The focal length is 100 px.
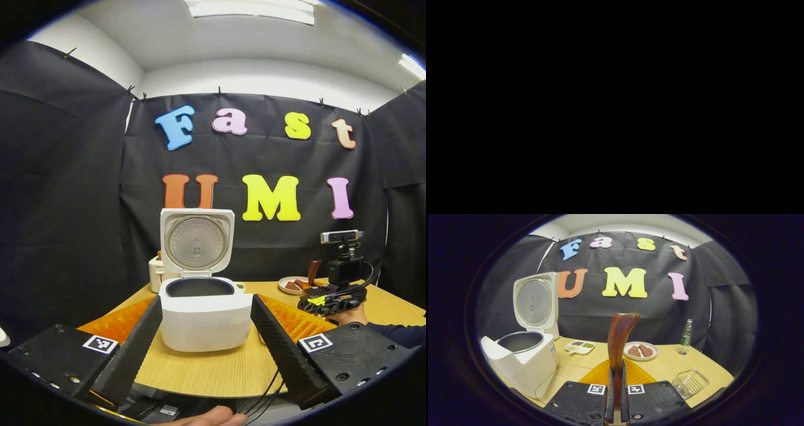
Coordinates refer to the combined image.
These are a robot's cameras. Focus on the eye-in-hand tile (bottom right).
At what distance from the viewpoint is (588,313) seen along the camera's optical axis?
689 millimetres

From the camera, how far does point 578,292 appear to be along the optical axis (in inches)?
26.60

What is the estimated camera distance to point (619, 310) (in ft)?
2.249

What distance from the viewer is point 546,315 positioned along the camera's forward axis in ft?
0.852

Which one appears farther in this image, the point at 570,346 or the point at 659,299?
the point at 659,299

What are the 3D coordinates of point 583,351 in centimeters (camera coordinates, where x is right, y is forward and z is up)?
(-17.1, 44.7, -17.7)

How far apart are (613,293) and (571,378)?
2.135ft

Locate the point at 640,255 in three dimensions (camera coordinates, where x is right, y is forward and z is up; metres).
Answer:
(0.226, 0.633, 0.680)

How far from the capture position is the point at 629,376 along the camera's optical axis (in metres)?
0.086

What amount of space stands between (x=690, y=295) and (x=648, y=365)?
2.556 feet

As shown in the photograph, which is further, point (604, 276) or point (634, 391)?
point (604, 276)

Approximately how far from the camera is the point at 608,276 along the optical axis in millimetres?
669

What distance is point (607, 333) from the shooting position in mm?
701

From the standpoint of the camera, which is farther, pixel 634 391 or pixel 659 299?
pixel 659 299

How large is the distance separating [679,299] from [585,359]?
31.88 inches

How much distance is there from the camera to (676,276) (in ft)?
2.005

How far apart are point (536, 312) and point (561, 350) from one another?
29.8 cm

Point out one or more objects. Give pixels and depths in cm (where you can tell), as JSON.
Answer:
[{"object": "upright wooden spoon", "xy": [619, 337], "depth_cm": 9.2}, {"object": "wire chopstick holder", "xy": [690, 383]}, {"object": "open rice cooker", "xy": [521, 358]}, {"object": "worktop", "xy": [668, 364], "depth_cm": 34.8}]
